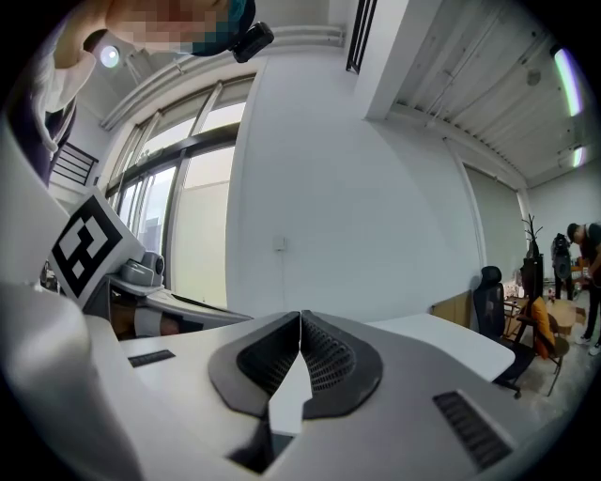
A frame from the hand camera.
Compared with point column 255, row 195, is point column 180, row 171 farther from the camera?
(A) No
(B) Yes
Answer:
B
Say the depth of point column 330, row 118.
(A) 181.9 cm
(B) 57.4 cm
(C) 102.2 cm
Answer:
C
Depth of point column 192, row 225 from the viewer?
(A) 80.2 cm
(B) 124.3 cm
Answer:
B
Work out how far point column 422, row 305 is from the camera's viewpoint.
(A) 338.3 cm
(B) 164.9 cm
(C) 80.3 cm
Answer:
C
Estimate the camera's range to point column 400, row 150.
(A) 263.4 cm
(B) 59.6 cm
(C) 97.8 cm
(D) 160.5 cm
Answer:
C
how far away is point column 183, row 192 from the camera in this shot
(A) 132.4 cm
(B) 78.5 cm
Answer:
A
Say how far point column 255, row 195 is from point column 422, row 305.
(A) 265.2 cm
(B) 892.7 cm
(C) 144.5 cm
(D) 486.5 cm
Answer:
C
